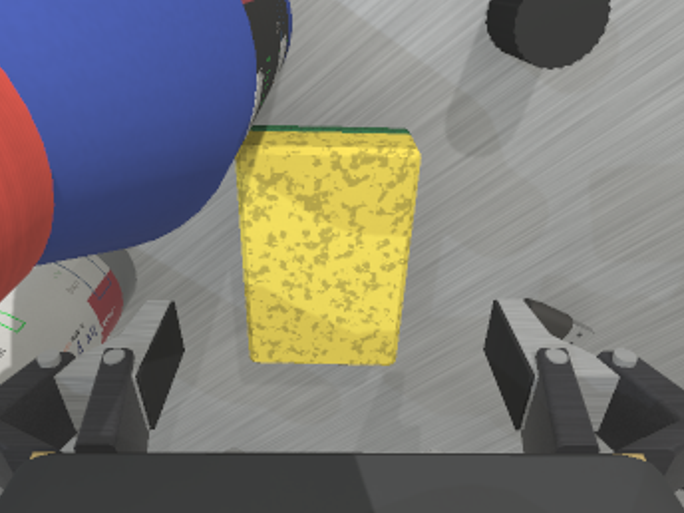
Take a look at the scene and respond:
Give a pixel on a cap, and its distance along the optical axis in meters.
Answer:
(549, 14), 0.122 meters

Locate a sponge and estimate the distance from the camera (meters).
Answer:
(325, 241), 0.154 meters

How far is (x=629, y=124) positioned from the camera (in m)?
0.16

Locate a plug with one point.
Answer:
(561, 323)

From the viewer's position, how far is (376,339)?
0.576 ft

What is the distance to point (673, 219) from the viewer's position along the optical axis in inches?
7.17

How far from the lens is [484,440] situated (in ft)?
0.80

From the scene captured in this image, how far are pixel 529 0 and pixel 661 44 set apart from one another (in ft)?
0.20

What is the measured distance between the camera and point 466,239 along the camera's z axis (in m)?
0.18

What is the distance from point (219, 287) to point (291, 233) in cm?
5.6

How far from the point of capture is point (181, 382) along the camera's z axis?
0.718ft

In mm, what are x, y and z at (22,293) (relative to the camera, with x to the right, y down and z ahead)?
(-93, 11, 136)

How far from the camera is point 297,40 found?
14.6 centimetres

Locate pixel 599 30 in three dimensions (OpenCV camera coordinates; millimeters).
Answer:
(65, -58, 124)

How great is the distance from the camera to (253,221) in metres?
0.15

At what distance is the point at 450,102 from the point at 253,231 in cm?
7.7
